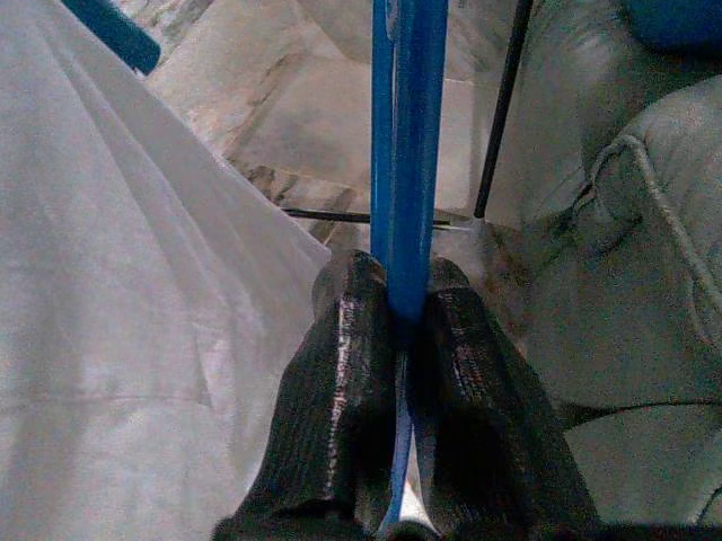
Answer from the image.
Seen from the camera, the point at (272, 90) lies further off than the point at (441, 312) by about 0.914 metres.
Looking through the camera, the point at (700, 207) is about 0.265 metres away.
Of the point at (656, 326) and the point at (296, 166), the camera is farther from the point at (296, 166).
